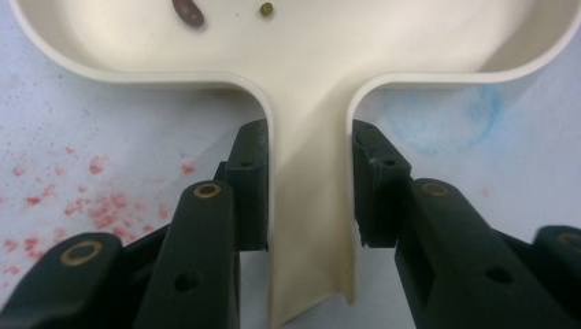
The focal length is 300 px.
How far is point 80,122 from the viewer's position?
10.4 cm

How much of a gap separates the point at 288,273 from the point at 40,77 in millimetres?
110

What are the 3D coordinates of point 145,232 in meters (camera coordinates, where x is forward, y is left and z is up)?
(0.107, 0.052, -0.025)

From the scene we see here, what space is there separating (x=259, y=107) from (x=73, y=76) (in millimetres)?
68

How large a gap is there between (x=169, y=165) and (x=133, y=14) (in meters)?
0.052

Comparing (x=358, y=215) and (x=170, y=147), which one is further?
(x=170, y=147)

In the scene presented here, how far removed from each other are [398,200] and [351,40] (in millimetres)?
58

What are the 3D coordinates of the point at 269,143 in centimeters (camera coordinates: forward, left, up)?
(8.9, 0.6, 0.6)

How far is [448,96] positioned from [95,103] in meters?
0.129

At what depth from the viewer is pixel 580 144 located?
0.374ft

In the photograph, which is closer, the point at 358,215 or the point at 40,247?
the point at 358,215

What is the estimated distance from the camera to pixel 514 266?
4.9 cm

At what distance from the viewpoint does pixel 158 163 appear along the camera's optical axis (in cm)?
10.6

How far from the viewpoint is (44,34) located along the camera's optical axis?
8.3 cm

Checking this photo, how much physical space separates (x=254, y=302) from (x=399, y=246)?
0.058m

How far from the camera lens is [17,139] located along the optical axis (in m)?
0.104

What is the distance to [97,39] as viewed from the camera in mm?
96

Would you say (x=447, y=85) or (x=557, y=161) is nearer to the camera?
(x=447, y=85)

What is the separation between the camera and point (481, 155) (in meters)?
0.112

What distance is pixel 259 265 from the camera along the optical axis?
0.337 ft

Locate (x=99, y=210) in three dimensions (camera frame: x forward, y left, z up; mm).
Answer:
(106, 68, -17)
